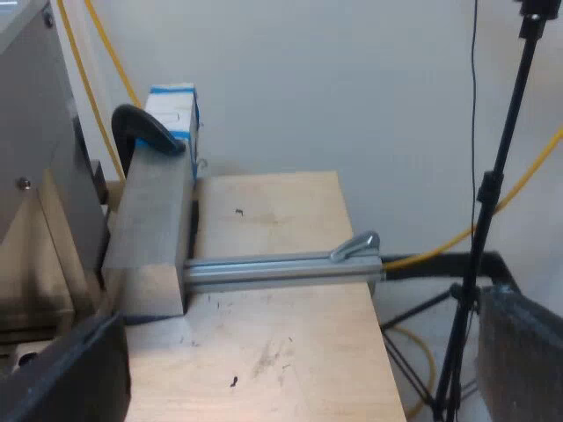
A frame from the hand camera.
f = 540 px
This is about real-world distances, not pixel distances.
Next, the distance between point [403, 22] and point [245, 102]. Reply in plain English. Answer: ~0.40 meters
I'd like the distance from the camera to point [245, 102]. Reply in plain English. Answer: The camera is 1.30 meters from point [245, 102].
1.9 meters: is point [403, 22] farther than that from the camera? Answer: No
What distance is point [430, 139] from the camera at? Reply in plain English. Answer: Roughly 1.40 meters.
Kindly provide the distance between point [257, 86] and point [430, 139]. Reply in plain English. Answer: Best guess: 0.47 meters.
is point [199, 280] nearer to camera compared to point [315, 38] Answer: Yes
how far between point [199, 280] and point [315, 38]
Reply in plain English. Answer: Somewhere around 0.78 meters.
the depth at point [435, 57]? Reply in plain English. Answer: Around 1.28 meters.
